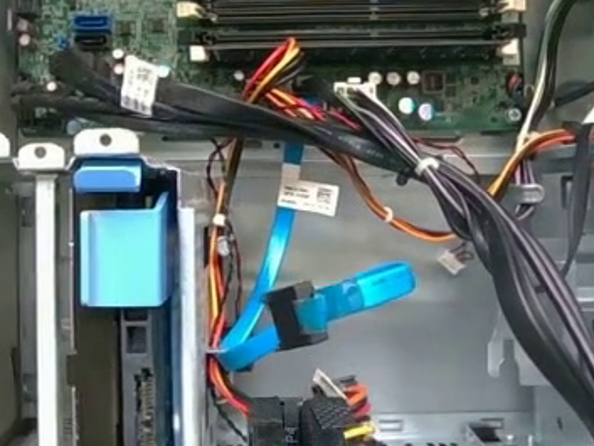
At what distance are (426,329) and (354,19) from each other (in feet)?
0.51

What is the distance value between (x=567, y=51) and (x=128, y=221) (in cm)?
25.0

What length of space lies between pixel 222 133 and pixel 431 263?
140 mm

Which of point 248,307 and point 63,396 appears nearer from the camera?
point 63,396

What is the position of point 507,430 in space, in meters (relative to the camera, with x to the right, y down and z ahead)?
(0.103, 0.101, 0.343)

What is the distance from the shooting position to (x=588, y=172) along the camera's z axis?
0.823 ft

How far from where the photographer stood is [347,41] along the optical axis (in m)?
0.31

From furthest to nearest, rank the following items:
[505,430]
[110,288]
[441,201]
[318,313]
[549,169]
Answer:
[505,430]
[549,169]
[441,201]
[318,313]
[110,288]

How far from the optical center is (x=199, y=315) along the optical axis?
201mm

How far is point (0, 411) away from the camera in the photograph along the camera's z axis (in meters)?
0.29

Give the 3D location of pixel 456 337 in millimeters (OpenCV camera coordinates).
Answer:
(79, 57, 345)

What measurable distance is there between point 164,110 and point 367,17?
117 millimetres

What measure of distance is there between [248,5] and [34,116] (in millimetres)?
114

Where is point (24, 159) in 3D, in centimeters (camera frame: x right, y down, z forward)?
(-7.3, -1.7, 17.5)

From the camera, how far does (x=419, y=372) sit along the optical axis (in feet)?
1.13

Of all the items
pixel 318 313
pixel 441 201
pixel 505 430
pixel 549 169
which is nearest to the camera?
pixel 318 313

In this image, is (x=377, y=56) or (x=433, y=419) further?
(x=433, y=419)

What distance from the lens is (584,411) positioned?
216 millimetres

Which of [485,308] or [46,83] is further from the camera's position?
[485,308]

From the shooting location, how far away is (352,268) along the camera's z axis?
0.34 m

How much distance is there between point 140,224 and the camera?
179mm

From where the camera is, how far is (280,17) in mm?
306

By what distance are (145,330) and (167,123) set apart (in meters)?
0.09
